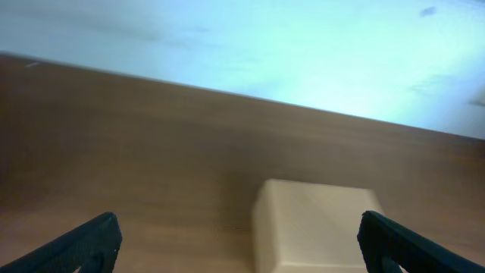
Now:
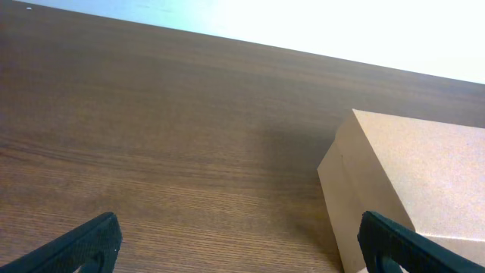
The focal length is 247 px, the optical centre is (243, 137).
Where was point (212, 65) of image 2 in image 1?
[186, 117]
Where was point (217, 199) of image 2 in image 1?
[185, 234]
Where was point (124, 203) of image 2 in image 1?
[124, 239]
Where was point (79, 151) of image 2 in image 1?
[91, 201]
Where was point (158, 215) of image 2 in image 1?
[146, 246]
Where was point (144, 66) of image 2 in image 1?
[133, 121]
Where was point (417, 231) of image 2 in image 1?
[283, 262]
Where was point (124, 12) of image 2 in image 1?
[115, 66]
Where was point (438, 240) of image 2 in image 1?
[294, 266]
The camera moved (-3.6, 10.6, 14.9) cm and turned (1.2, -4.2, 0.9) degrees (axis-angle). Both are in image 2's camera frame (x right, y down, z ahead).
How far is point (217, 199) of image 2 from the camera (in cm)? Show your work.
In image 1: (185, 234)
Lens distortion: small
Corrected for the turn = (185, 234) rotated by (-1.2, 4.2, -0.9) degrees = (205, 239)
Disparity in y = 239 − 199 = 40 px
Pixels from centre = 239 − 137 = 102 px
Depth = (focal length × move down − pixels from centre × move ahead) / disparity = (247 × 10.6 − 102 × 14.9) / 40 = (2618.2 − 1519.8) / 40 = 1098.4 / 40 = 27.5 cm
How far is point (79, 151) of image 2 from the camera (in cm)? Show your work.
In image 1: (91, 201)
Lens distortion: small
Corrected for the turn = (91, 201) rotated by (-1.2, 4.2, -0.9) degrees = (115, 206)
Disparity in y = 206 − 151 = 55 px
Pixels from centre = 206 − 137 = 69 px
Depth = (focal length × move down − pixels from centre × move ahead) / disparity = (247 × 10.6 − 69 × 14.9) / 55 = (2618.2 − 1028.1) / 55 = 1590.1 / 55 = 28.9 cm
